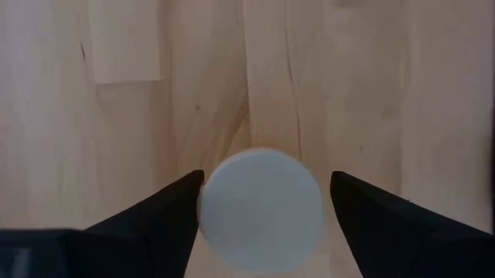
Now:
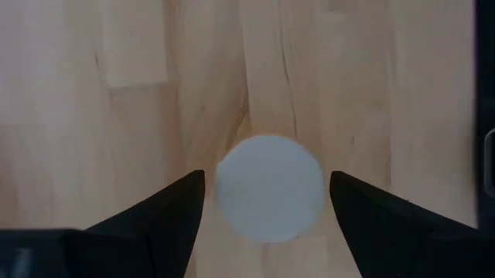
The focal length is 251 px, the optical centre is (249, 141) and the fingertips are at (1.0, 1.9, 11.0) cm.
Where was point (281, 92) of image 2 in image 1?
[285, 93]
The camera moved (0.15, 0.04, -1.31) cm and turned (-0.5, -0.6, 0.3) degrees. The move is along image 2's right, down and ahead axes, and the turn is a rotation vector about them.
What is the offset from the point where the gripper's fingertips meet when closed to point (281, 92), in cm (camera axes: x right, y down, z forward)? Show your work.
In image 1: (285, 93)
Lens distortion: small
Without the rotation = (285, 93) rotated by (0.5, 0.6, -0.3) degrees = (287, 90)
Shift in x = 287 - 281 = 6 px, too small to triangulate
Depth ~ 16.7 cm
Right of the camera = (x - centre x) * depth / focal length = (281 - 249) * 16.7 / 251 = 2.1 cm
Down from the camera = (y - centre y) * depth / focal length = (92 - 141) * 16.7 / 251 = -3.3 cm
Offset = (right, down, depth) - fingertips = (2.1, -3.3, 16.7) - (1.0, 1.9, 11.0) = (1.1, -5.2, 5.7) cm
Would closing now pinch that exact spot? no
